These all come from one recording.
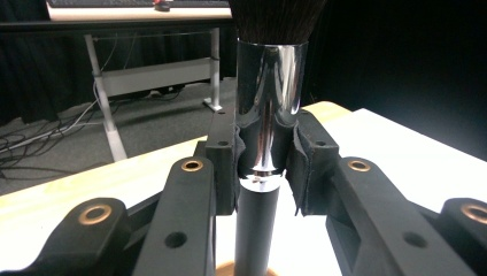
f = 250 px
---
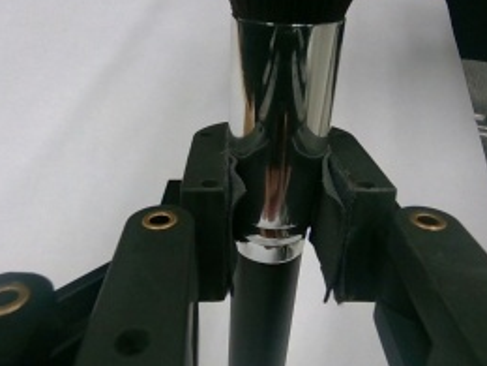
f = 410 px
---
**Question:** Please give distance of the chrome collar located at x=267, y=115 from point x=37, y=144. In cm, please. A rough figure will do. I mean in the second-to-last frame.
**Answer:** 184

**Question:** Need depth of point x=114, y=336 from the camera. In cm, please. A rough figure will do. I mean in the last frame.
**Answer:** 5

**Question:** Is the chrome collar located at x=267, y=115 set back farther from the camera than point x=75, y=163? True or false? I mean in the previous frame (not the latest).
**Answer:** False

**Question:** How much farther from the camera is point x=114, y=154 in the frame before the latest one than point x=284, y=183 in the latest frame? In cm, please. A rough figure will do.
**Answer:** 132

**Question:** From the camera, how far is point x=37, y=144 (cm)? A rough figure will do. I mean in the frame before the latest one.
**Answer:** 146

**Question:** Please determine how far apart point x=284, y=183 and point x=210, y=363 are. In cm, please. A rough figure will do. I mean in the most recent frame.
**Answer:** 12

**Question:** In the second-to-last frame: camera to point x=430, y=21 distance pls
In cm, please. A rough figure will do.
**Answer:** 80

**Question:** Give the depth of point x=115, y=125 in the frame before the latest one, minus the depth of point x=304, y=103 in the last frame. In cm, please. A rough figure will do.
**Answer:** 153

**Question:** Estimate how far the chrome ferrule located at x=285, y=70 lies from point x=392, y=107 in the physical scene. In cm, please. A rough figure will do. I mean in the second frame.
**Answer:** 25

